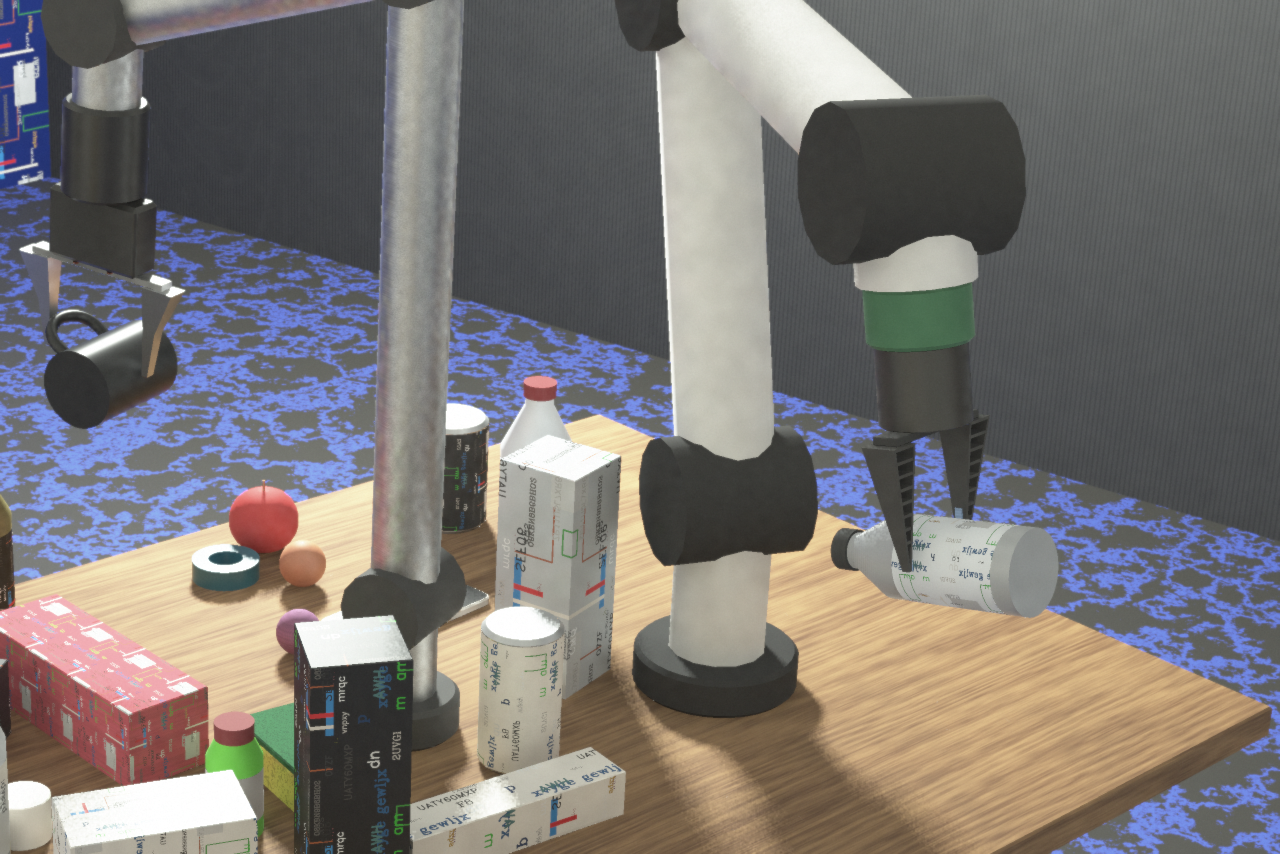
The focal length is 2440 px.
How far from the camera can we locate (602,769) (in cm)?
188.1

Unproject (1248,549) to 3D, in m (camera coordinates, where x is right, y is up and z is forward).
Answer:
(1.094, -0.220, 4.390)

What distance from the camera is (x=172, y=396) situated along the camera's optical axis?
4.816 meters

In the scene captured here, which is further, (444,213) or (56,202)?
(56,202)

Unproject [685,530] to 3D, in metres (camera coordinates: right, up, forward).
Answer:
(0.037, -0.084, 1.984)

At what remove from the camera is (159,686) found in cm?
190.7

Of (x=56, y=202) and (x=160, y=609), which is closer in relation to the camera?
(x=56, y=202)

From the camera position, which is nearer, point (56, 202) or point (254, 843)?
point (254, 843)

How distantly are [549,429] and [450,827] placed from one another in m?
0.496

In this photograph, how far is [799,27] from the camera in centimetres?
178.9

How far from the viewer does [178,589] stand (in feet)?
7.302

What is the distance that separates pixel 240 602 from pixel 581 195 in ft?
10.026

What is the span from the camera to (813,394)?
496.3cm

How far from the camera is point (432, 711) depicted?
1964mm

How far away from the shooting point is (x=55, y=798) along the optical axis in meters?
1.711

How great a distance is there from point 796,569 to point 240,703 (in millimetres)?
579

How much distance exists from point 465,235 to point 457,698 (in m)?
3.489
